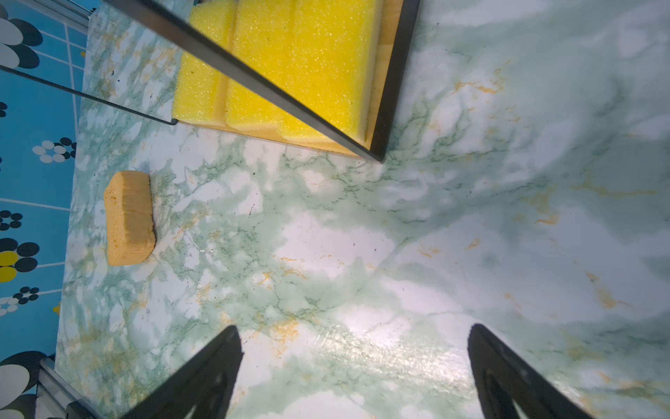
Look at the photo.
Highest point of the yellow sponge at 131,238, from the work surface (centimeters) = 3.2
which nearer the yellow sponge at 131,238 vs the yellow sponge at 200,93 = yellow sponge at 200,93
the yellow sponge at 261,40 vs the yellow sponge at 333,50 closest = yellow sponge at 333,50
